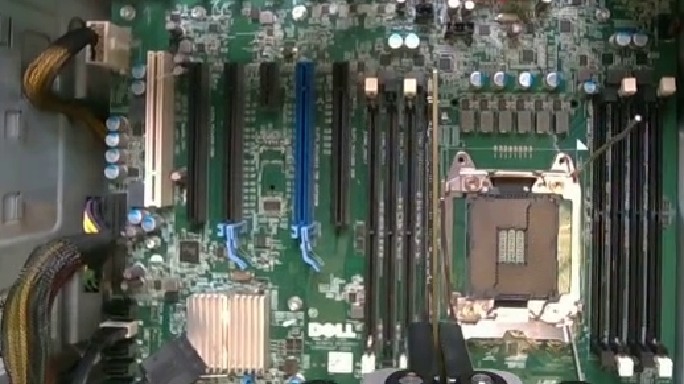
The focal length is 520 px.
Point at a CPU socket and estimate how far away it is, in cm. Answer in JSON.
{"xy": [513, 223], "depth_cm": 29.2}
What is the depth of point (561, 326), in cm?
28.6
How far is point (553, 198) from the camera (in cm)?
28.9
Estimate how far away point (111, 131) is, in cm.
29.7
